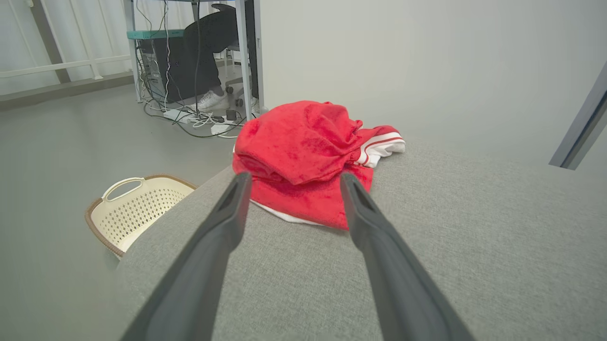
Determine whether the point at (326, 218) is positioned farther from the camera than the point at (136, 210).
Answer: nope
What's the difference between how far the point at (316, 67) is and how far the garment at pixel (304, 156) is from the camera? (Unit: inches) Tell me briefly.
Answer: Roughly 21.7 inches farther from the camera.
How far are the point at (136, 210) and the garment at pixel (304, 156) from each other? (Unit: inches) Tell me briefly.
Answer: approx 26.5 inches
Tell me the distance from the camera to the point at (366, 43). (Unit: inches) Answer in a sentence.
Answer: It's 27.8 inches away.
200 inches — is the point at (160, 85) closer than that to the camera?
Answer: yep
